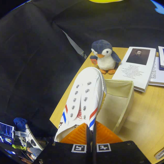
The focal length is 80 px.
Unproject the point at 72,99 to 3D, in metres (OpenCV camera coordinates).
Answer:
(-0.019, 0.039, 0.164)

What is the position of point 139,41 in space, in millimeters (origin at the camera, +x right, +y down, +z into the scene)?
(397, -351, 439)

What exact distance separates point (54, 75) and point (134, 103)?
2.856ft

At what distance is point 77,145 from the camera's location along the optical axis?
62mm

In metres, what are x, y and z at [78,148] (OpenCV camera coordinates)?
(-0.006, 0.071, 0.056)

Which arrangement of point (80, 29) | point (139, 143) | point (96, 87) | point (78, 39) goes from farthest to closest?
point (78, 39), point (80, 29), point (139, 143), point (96, 87)

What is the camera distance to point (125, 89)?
269 millimetres

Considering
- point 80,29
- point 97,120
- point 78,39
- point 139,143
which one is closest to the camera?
point 139,143

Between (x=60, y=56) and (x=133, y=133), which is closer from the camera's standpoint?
(x=133, y=133)

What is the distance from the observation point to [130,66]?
346mm

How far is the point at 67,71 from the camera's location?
1.046 metres

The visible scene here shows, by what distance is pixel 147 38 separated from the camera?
36.8 centimetres

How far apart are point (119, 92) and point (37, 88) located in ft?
2.784

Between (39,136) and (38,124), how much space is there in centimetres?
34.5

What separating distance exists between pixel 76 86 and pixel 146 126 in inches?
13.50

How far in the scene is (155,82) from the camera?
0.251 metres

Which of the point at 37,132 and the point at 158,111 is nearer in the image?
the point at 158,111

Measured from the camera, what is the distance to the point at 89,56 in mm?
723

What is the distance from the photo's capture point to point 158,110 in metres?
0.229

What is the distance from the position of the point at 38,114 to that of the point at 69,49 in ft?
3.309

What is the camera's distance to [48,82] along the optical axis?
928 mm

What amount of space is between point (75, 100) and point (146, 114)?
1.047 feet

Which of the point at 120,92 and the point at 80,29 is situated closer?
the point at 120,92
